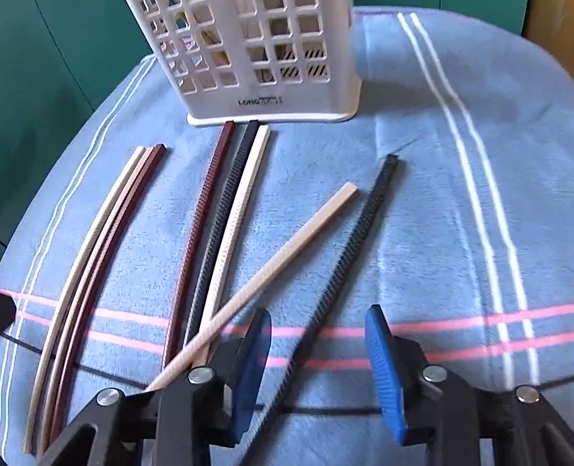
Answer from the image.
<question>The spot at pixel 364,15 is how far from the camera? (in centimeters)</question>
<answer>28.4</answer>
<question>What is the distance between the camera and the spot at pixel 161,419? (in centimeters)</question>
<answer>6.0</answer>
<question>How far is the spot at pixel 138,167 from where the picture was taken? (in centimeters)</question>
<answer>21.8</answer>
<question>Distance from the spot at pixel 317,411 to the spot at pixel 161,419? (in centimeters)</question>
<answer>7.5</answer>
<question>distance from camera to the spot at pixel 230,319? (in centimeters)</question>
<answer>14.2</answer>
